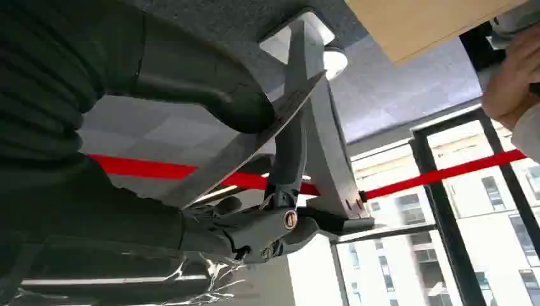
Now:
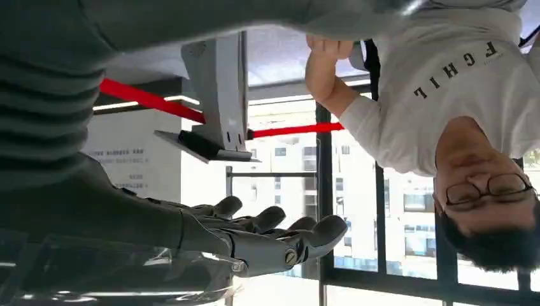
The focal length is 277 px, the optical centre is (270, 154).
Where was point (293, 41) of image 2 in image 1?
[374, 91]
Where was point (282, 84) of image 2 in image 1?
[367, 136]
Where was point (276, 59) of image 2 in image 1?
[359, 113]
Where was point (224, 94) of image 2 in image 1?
[332, 160]
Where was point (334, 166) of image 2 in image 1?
[454, 212]
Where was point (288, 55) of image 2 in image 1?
[372, 106]
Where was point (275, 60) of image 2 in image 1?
[358, 114]
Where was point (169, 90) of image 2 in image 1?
[259, 168]
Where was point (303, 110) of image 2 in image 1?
[398, 157]
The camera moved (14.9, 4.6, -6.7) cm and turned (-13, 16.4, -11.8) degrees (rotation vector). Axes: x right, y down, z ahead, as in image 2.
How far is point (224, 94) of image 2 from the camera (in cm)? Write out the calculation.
Match in image 1: (332, 160)
Lens distortion: small
Corrected for the turn = (332, 160) rotated by (13, -16.4, 11.8) degrees = (256, 101)
Parallax in x = 256 - 224 = 32 px
Pixels from centre = 256 - 270 = -14 px
Depth = (focal length * move right - pixels from centre * move ahead) / parallax = (277 * 14.9 - (-14) * (-6.7)) / 32 = (4127.3 - 93.8) / 32 = 4033.5 / 32 = 126.0 cm
